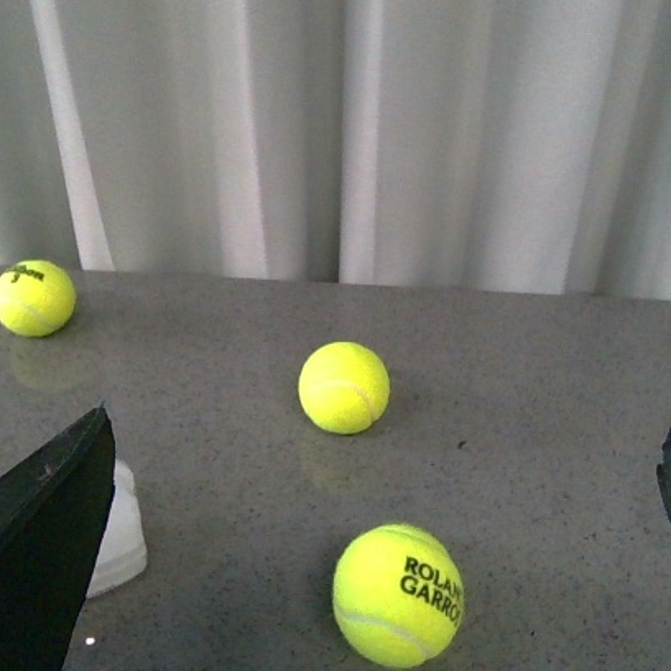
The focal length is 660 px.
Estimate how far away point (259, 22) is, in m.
0.551
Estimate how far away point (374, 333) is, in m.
0.615
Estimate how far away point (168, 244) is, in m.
0.718
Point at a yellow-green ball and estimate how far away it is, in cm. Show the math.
Location: (398, 594)
Endpoints: (333, 596), (464, 596)
Apparent size = 464 - 333 = 131 px
Physical size: about 6.6 cm
Depth = focal length * physical size / apparent size = 660 * 6.6 / 131 = 33.3 cm
